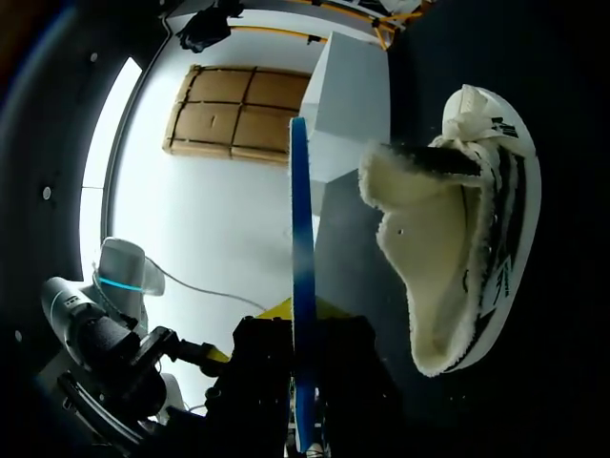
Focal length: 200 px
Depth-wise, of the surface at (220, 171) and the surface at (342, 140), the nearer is the surface at (342, 140).
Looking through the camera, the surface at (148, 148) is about 1.23 m away.
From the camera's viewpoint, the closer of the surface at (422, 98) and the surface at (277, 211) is the surface at (422, 98).
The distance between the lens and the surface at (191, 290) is 1.36 m.
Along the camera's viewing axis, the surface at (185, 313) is 1.37 m out.
